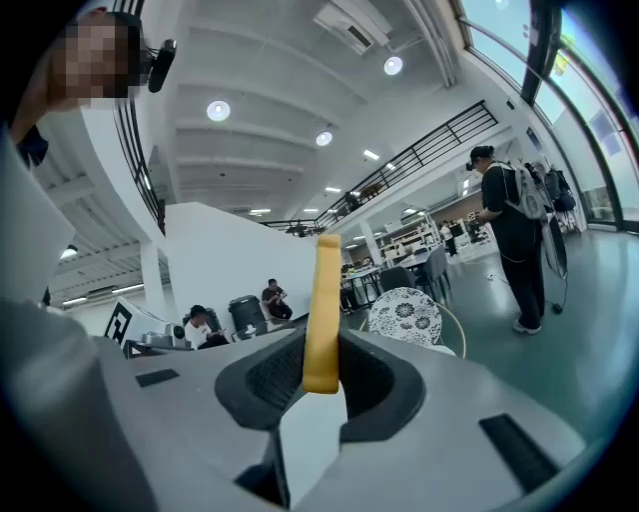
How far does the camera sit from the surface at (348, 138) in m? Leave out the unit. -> 4.20
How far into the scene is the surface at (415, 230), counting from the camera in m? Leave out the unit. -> 4.06
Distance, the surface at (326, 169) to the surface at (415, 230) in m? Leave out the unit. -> 3.78
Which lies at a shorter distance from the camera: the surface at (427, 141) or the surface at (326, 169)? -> surface at (427, 141)
